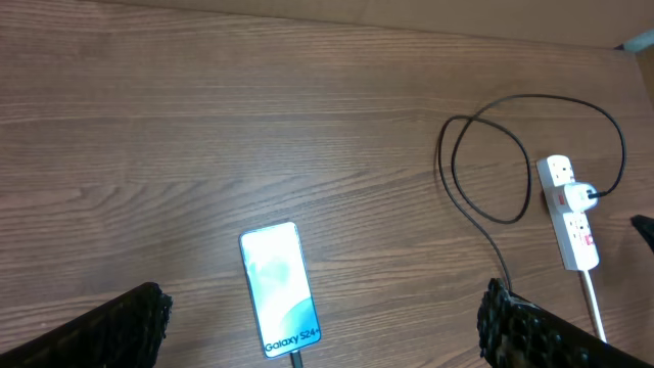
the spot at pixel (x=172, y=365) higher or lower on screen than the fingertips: lower
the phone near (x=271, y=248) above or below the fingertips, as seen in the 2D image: above
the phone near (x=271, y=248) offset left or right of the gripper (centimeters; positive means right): -7.4
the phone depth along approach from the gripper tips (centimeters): 28.2
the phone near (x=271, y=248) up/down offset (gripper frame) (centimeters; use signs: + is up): -19.4
